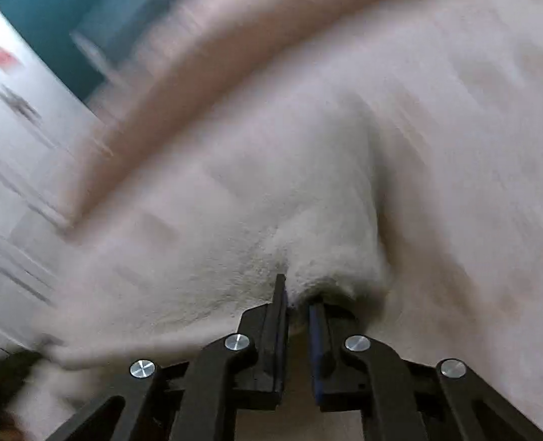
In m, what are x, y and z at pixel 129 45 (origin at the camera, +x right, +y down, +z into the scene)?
(-0.776, -0.907, 1.328)

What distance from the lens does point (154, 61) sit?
54.1cm

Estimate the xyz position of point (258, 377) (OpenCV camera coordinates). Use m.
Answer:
(-0.004, 0.041, 0.073)

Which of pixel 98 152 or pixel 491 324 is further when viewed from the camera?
pixel 98 152

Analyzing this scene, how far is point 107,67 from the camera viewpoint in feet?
4.638

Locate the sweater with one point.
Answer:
(248, 228)

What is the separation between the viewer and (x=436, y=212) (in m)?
0.154

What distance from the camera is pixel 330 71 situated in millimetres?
338

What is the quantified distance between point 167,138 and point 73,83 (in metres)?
1.597

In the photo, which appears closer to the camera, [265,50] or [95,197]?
[265,50]

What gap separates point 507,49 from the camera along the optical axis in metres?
0.175

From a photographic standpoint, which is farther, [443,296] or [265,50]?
[265,50]

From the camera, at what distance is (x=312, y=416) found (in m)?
0.132

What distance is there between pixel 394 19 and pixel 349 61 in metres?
0.107

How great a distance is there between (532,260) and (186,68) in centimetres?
60.6

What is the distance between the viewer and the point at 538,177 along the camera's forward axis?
11.8 centimetres

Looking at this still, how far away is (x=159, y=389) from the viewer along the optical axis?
0.222 ft

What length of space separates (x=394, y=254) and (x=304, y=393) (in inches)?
3.49
